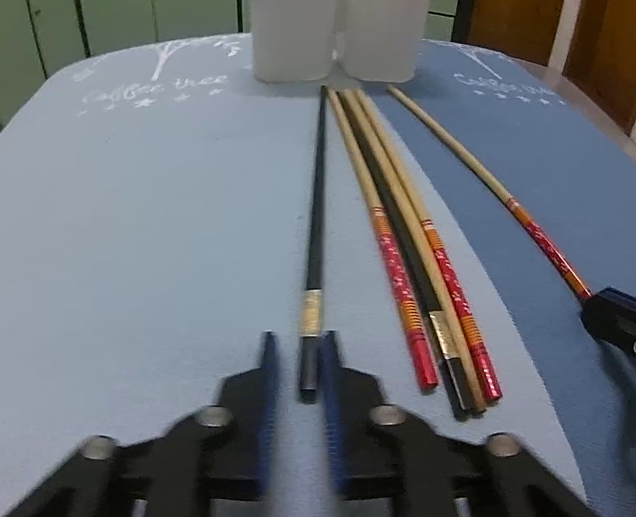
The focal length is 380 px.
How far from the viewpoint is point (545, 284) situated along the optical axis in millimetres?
156

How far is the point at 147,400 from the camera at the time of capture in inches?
4.44

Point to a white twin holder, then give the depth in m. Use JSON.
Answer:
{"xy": [335, 10], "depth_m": 0.245}

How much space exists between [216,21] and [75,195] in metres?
1.913

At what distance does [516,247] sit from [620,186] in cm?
15.9

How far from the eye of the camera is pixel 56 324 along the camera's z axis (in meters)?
0.127

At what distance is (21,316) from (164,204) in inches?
3.54

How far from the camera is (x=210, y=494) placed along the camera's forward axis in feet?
0.220

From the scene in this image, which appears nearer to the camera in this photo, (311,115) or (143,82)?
(311,115)

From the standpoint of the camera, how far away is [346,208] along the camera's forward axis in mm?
182

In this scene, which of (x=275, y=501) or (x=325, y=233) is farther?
(x=325, y=233)

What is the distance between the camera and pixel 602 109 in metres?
1.782

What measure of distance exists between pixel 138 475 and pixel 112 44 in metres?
2.313

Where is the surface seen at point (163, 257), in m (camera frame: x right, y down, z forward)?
(-0.067, 0.000, 0.155)

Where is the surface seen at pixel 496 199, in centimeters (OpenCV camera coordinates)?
(10.1, -3.2, 19.6)

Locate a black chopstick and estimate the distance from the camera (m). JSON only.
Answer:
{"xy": [316, 208], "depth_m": 0.175}

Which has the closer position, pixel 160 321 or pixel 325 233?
pixel 160 321

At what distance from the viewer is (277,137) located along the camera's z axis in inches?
8.77

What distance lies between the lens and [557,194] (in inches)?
8.12
